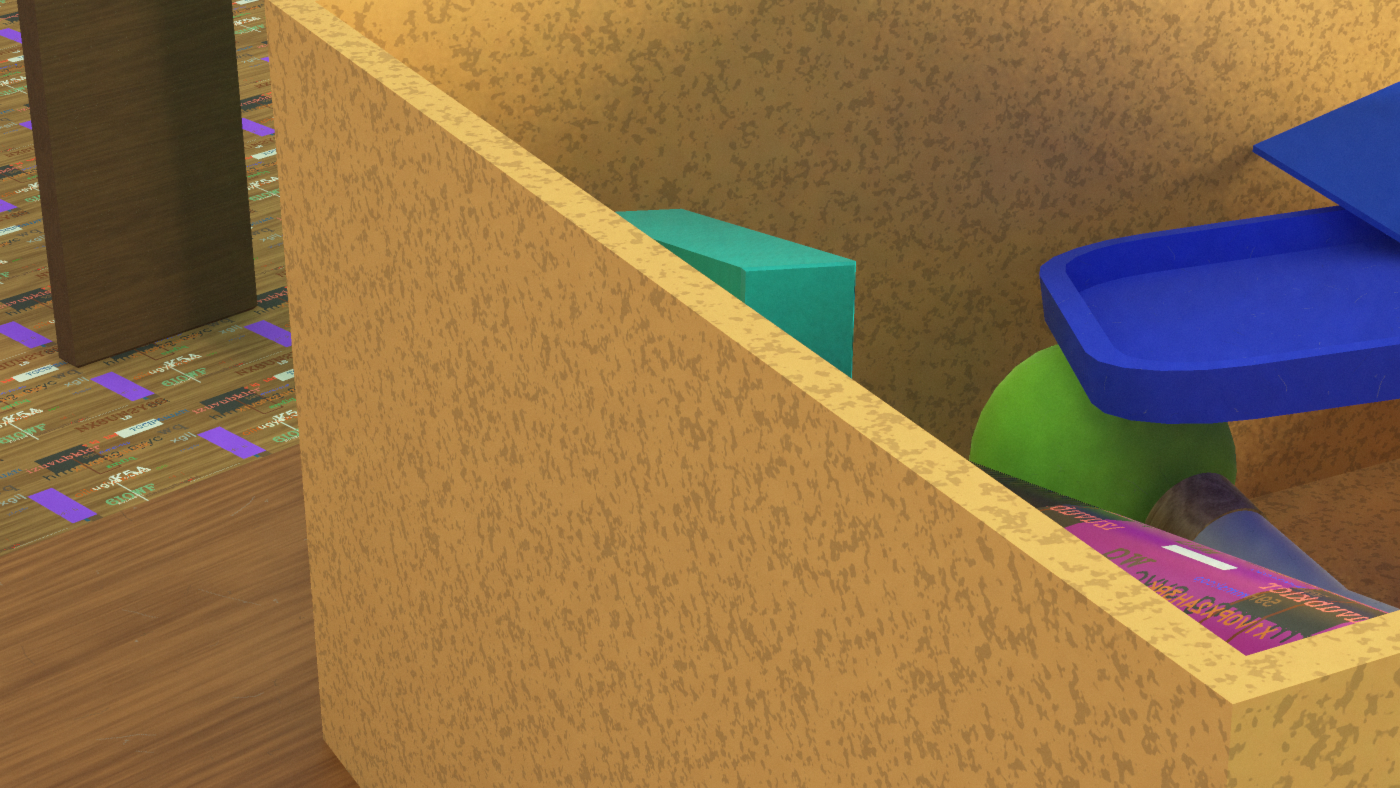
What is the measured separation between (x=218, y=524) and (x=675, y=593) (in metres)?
0.404

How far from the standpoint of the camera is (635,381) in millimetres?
550

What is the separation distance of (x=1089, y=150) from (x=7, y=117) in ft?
8.646

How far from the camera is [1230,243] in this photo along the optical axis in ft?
2.721

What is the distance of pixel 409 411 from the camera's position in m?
0.676

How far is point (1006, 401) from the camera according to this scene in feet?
2.532

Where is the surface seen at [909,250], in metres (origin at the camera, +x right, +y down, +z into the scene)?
(0.062, -0.042, 0.825)

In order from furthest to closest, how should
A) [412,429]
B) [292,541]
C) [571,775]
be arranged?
[292,541], [412,429], [571,775]

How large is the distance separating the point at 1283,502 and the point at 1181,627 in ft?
1.745

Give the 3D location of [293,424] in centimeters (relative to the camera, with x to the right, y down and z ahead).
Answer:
(-36.4, 2.7, 250.1)

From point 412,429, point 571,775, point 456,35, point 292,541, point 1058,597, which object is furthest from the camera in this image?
point 292,541

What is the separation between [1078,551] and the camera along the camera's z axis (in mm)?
430

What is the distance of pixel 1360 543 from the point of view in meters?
0.898

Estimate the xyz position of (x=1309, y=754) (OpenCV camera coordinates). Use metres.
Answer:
(0.087, 0.052, 0.399)

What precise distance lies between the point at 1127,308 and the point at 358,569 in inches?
9.03

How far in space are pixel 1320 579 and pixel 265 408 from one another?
6.248 feet

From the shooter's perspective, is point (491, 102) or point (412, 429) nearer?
point (412, 429)

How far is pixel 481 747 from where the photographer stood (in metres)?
0.679

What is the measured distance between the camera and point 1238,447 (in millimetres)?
917

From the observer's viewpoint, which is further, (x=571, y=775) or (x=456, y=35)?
(x=456, y=35)

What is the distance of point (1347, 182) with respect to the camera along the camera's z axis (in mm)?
820

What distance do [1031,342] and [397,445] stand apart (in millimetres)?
247

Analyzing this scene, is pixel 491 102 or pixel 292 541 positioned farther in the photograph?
pixel 292 541
